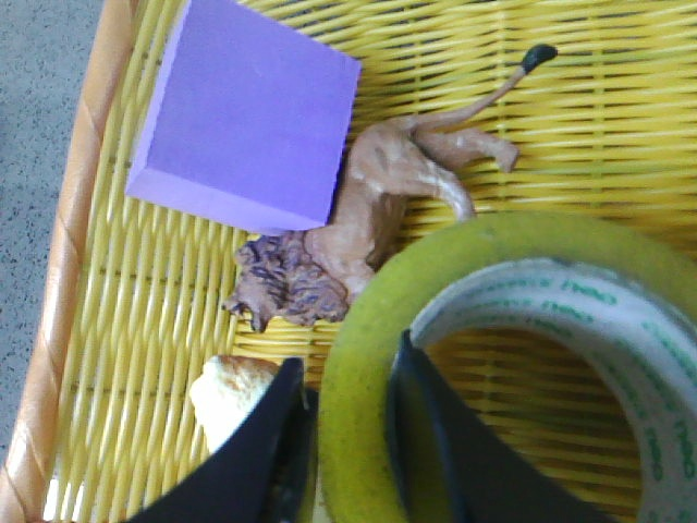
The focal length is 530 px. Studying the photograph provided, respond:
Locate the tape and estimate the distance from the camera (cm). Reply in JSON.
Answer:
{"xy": [359, 361], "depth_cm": 10.5}

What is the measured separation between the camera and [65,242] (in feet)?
0.663

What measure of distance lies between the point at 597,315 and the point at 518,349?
0.190 ft

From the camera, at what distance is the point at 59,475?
7.59 inches

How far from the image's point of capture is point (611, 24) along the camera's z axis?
0.652 ft

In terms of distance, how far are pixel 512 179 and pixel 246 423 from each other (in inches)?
5.76

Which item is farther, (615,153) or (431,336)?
(615,153)

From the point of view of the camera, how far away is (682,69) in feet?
0.613

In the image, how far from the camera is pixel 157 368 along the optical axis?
0.706 feet

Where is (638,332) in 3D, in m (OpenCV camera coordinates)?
(0.067, 0.019, 0.123)

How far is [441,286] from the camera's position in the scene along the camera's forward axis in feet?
0.362

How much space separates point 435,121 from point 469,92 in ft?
0.070

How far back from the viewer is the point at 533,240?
0.113 m

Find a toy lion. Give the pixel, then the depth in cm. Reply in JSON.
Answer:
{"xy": [359, 218], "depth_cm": 18.8}

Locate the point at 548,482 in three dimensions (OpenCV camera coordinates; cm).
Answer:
(2.6, 3.0, 6.9)

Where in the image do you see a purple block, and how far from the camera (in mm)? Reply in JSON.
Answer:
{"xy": [245, 114], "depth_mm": 165}

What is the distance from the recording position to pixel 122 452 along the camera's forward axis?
205 mm

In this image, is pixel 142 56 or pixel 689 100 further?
pixel 142 56

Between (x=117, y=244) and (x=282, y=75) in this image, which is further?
(x=117, y=244)

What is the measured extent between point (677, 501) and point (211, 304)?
17.3cm
